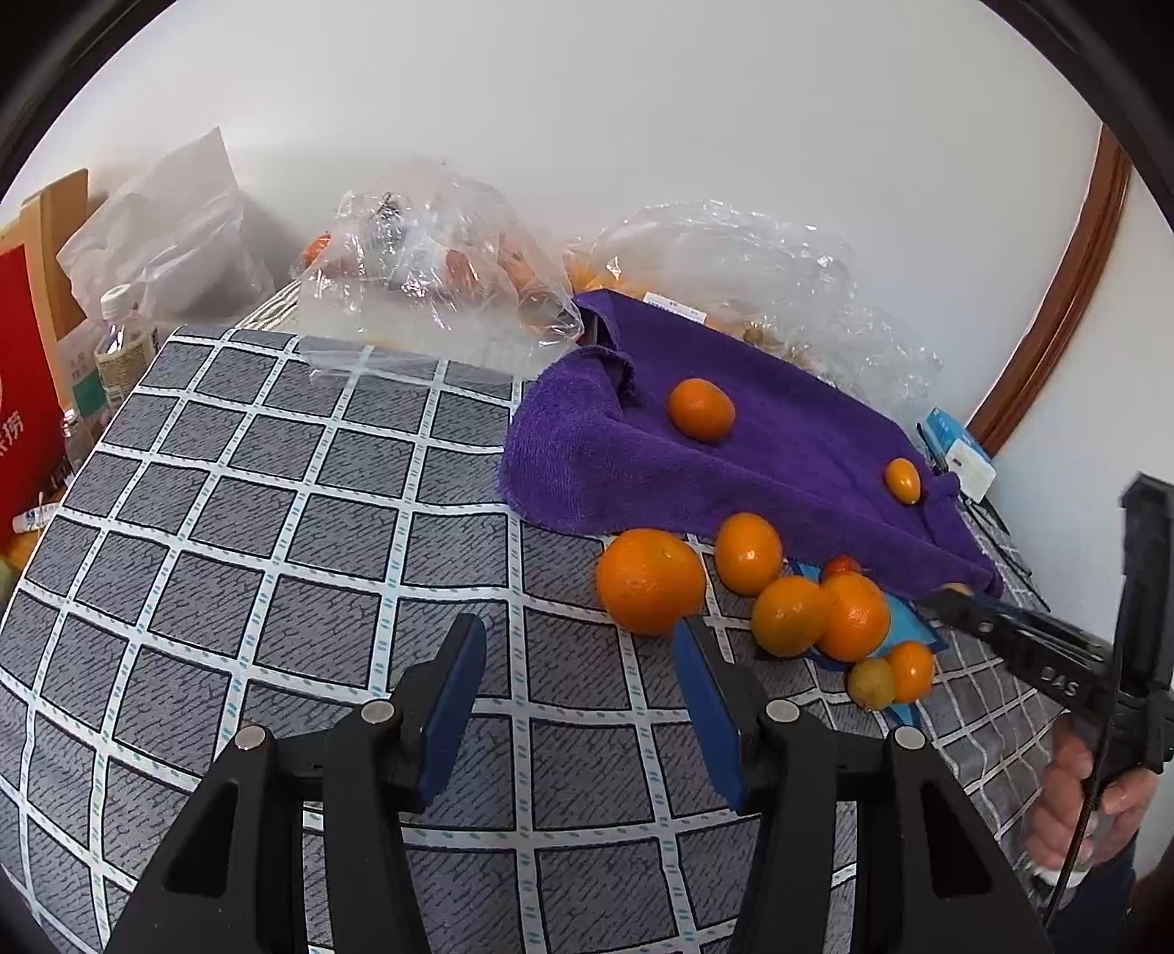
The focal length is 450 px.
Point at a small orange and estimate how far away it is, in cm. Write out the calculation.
Position in the image: (698, 405)
Edges: (671, 391), (729, 430)
Size in the image = sqrt((729 - 671)^2 + (430 - 391)^2) = 70 px
True size ≈ 4.0 cm
Distance from the camera = focal length * true size / size in the image = 450 * 4.0 / 70 = 25.7 cm
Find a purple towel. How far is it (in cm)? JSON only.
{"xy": [596, 459], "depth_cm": 17.3}
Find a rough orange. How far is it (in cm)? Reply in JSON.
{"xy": [858, 621], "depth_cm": 16.0}
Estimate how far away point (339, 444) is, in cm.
17.2
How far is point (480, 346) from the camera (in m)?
0.25
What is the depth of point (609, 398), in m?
0.20
